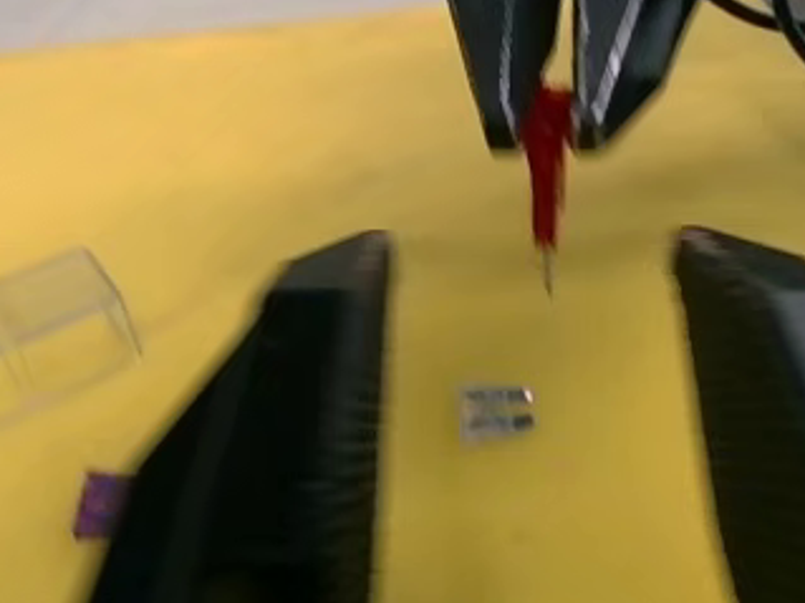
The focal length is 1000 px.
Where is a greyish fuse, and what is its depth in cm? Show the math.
Location: (495, 409)
Opposite edges: (460, 413), (533, 413)
Apparent span = 533 - 460 = 73 px
True span ≈ 1.8 cm
Depth = focal length × true span / apparent span = 1000 × 1.8 / 73 = 24.7 cm
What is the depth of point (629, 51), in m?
0.099
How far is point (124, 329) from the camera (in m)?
0.290
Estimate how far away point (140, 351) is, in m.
0.281
